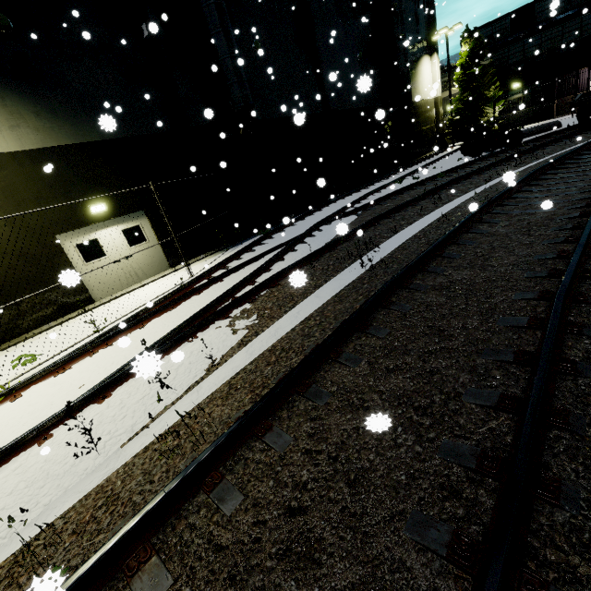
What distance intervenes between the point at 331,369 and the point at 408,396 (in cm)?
94

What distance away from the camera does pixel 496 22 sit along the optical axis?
98.9 ft

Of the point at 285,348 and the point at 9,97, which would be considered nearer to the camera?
the point at 285,348

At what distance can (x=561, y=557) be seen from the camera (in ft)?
5.22

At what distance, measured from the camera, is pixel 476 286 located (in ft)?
14.3

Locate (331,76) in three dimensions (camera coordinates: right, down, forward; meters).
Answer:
(0.64, -3.97, 5.36)

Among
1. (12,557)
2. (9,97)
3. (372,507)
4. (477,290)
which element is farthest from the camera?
(9,97)

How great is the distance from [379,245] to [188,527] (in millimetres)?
6997

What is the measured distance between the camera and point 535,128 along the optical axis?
2053cm

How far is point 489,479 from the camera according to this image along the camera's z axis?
203 centimetres

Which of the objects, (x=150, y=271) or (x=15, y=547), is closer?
(x=15, y=547)

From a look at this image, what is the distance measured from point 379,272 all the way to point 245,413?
13.2ft

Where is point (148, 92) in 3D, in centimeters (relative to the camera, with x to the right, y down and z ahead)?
(-560, -770, 1123)

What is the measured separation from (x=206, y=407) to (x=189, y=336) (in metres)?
1.90

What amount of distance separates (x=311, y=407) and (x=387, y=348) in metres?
1.22

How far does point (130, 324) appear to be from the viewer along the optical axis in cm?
646

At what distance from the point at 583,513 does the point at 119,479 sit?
376 centimetres

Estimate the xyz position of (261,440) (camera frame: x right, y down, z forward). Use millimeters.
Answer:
(-323, 1384, 2830)

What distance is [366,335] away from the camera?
13.1 feet

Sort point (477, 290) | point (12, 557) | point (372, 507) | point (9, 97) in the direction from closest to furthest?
point (372, 507), point (12, 557), point (477, 290), point (9, 97)

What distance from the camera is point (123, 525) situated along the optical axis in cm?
221

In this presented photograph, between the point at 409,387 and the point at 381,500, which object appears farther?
the point at 409,387

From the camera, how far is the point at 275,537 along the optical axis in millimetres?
2074
